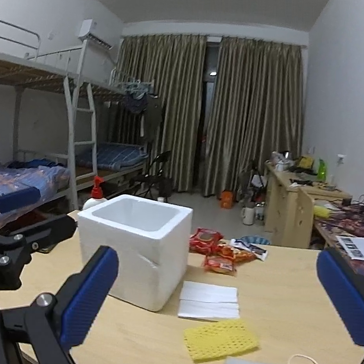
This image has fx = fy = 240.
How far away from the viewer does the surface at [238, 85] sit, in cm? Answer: Somewhere near 351.7 cm.
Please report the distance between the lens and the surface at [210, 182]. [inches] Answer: It's roughly 153.3 in from the lens.
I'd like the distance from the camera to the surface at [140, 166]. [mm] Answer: The camera is 3786 mm from the surface at [140, 166].
